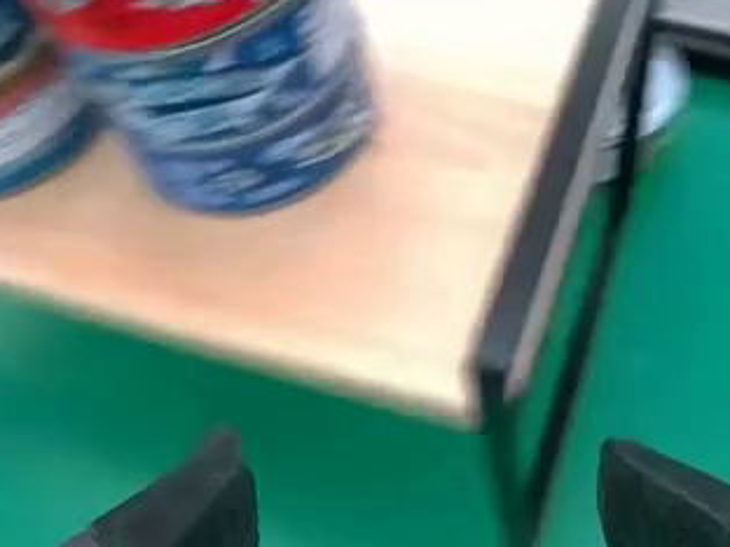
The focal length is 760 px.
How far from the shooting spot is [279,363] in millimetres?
212

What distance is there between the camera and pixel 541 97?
9.55 inches

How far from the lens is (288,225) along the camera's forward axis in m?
0.235

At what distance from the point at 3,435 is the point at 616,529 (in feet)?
1.186

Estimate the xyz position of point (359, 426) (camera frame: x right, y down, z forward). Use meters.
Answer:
(-0.003, 0.073, 0.351)

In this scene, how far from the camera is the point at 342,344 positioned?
20.9cm

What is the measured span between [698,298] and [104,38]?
288 mm

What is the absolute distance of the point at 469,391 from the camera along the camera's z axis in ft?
0.631

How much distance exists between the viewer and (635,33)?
0.800 feet

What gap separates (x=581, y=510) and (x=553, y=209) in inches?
6.45

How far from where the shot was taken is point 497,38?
26.1 centimetres

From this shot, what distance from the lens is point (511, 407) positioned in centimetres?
19.5

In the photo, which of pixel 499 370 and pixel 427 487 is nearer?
pixel 499 370

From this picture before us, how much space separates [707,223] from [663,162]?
4.5 cm

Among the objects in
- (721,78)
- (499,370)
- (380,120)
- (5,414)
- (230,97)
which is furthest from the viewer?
(721,78)

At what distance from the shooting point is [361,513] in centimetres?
32.7

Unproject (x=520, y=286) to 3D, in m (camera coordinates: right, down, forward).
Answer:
(0.040, 0.004, 0.194)

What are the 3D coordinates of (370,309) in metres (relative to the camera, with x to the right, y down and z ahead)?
(0.002, 0.011, 0.213)

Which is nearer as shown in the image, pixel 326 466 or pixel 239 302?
pixel 239 302

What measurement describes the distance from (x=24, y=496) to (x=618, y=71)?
32.3 cm

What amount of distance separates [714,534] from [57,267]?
21.5 centimetres

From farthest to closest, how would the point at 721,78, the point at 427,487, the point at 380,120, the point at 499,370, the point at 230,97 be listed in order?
the point at 721,78 > the point at 427,487 > the point at 380,120 > the point at 230,97 > the point at 499,370

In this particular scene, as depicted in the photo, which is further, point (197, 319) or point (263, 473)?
point (263, 473)
